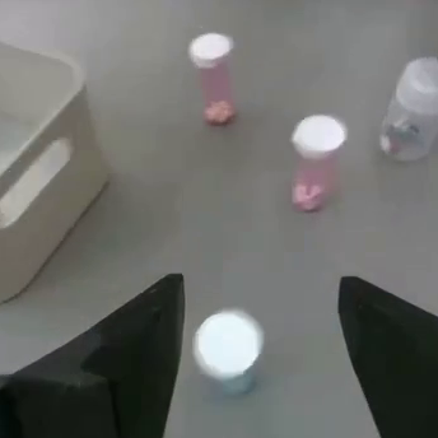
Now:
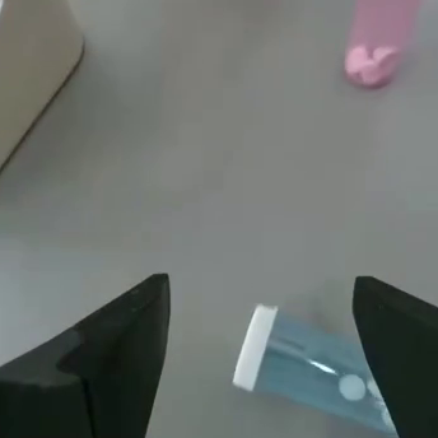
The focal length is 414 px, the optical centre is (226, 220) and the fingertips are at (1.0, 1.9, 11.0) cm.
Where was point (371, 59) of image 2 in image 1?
[308, 195]
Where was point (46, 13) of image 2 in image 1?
[93, 157]
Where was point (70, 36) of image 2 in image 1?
[104, 169]
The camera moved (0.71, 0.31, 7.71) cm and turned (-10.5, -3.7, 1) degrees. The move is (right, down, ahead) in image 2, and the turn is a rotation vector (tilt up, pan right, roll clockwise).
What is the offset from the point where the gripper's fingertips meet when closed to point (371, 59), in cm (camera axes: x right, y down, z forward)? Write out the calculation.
Match in image 1: (308, 195)
Lens distortion: small
Corrected for the turn = (308, 195) rotated by (10.5, 3.7, -1) degrees = (338, 114)
Parallax in y = 114 - 59 = 55 px
Pixels from centre = 114 - 220 = -106 px
Depth = (focal length × move down - pixels from centre × move ahead) / parallax = (414 × 0.31 - (-106) × 7.71) / 55 = (128.34 - (-817.26)) / 55 = 945.6 / 55 = 17.2 cm
Right of the camera = (x - centre x) × depth / focal length = (371 - 226) × 17.2 / 414 = 6.0 cm
Down from the camera = (y - centre y) × depth / focal length = (59 - 220) × 17.2 / 414 = -6.7 cm
From the fingertips = (right, down, depth) - fingertips = (6.0, -6.7, 17.2) - (1.0, 1.9, 11.0) = (5.0, -8.6, 6.2) cm
Is that point where the fingertips would close? no
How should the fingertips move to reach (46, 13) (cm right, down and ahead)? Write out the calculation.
Match in image 1: (93, 157)
Lens distortion: small
Corrected for the turn = (93, 157) rotated by (10.5, 3.7, -1) degrees = (115, 80)
Parallax in x = 115 - 46 = 69 px
Pixels from centre = 115 - 226 = -111 px
Depth = (focal length × move right - pixels from centre × move ahead) / parallax = (414 × 0.71 - (-111) × 7.71) / 69 = (293.94 - (-855.81)) / 69 = 1149.75 / 69 = 16.7 cm
Right of the camera ≈ -7.4 cm
Down from the camera ≈ -8.5 cm
From the fingertips = (right, down, depth) - fingertips = (-7.4, -8.5, 16.7) - (1.0, 1.9, 11.0) = (-8.4, -10.4, 5.7) cm
Is that point where the fingertips would close? no
